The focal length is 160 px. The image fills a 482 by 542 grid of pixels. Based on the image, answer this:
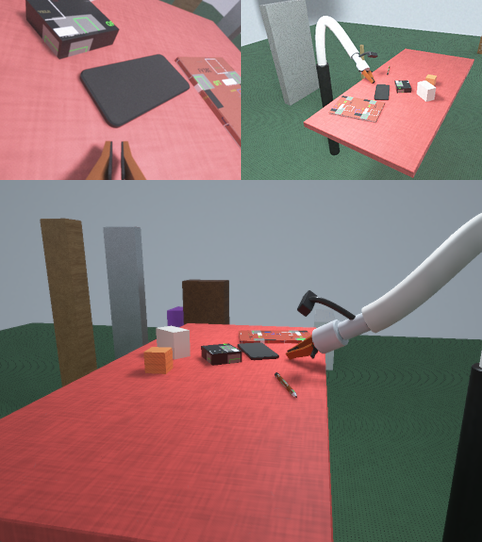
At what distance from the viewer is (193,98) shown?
249 millimetres

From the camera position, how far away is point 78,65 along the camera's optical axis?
19.4 cm

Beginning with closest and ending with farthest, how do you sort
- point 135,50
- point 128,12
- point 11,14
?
point 11,14
point 135,50
point 128,12

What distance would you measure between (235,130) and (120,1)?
33.4cm

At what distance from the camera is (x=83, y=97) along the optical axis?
170 mm

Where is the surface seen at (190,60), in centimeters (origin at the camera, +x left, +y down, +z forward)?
(-13.0, -5.5, 29.9)

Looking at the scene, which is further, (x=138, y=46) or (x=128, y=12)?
(x=128, y=12)

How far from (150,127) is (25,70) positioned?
14.7 centimetres

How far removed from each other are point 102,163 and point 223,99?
23.7 cm

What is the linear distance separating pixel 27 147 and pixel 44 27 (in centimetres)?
13.0

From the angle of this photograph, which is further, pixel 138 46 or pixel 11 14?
pixel 138 46

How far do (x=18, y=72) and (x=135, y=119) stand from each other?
13.1cm

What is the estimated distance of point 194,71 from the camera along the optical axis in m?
0.281

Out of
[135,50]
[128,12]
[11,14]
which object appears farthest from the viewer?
[128,12]

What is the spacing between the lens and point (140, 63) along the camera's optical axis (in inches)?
9.16

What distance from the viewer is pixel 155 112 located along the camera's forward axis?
0.198 meters

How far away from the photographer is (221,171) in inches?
7.28

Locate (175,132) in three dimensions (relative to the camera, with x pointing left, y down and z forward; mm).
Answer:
(-66, 50, 193)

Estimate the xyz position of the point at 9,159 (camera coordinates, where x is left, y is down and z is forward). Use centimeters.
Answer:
(7.9, 5.0, 11.4)

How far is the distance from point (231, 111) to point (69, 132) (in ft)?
0.796

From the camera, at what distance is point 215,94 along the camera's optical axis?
10.29 inches

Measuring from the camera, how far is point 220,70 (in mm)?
326
